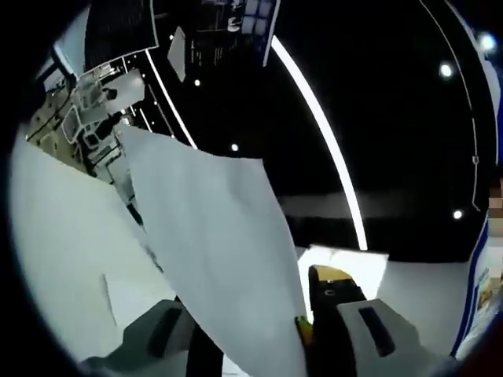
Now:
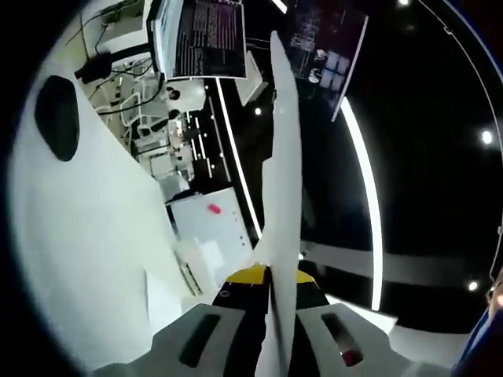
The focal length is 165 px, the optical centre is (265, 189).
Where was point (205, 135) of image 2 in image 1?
[153, 123]
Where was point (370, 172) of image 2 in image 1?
[321, 111]
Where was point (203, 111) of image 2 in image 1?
[145, 99]
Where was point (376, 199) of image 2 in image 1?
[334, 139]
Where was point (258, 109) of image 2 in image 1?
[197, 80]
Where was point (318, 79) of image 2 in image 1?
[238, 27]
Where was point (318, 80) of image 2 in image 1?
[238, 28]
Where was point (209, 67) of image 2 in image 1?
[117, 49]
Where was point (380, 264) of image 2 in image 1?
[356, 203]
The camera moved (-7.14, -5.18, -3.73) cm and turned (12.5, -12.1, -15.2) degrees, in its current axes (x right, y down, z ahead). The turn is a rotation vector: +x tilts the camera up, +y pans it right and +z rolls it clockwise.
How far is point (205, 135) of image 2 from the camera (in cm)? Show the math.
Same point in image 1: (153, 123)
Lens distortion: too large to triangulate
Depth: about 603.8 cm
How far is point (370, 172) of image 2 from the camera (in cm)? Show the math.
Same point in image 1: (321, 111)
Lens distortion: too large to triangulate
Depth: about 153.6 cm
